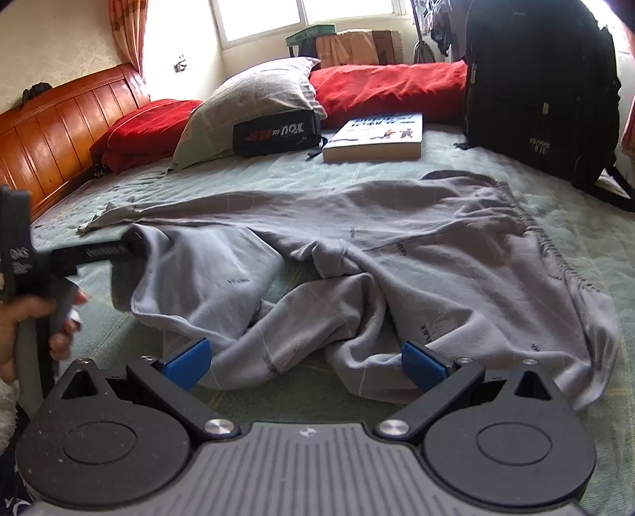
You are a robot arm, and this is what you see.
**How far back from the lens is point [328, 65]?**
Roughly 152 cm.

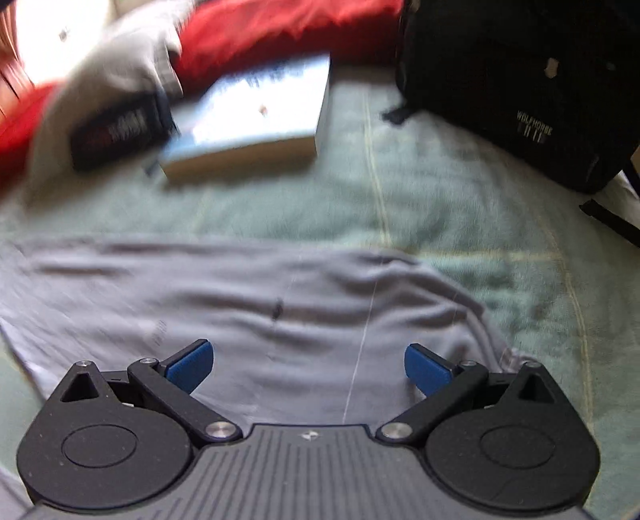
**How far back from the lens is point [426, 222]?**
Roughly 20 cm.

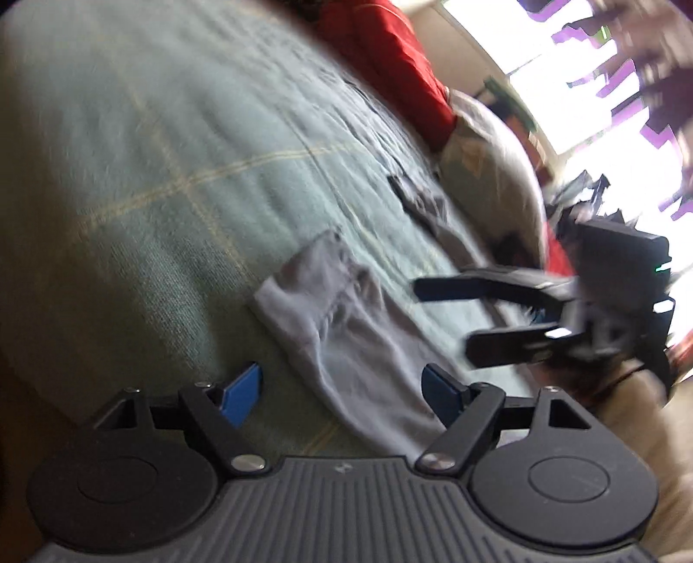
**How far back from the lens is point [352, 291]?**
Roughly 20 cm.

